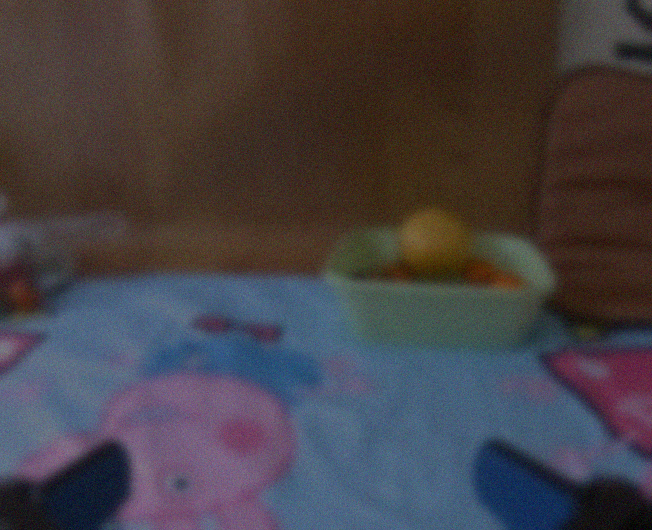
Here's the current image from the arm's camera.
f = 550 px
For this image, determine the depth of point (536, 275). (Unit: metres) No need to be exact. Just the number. 0.45
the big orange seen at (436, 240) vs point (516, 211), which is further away point (516, 211)
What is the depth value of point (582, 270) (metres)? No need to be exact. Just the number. 0.54
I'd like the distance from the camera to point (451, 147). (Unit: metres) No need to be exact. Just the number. 0.56
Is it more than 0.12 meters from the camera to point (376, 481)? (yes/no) Yes.
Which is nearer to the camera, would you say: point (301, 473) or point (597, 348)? point (301, 473)
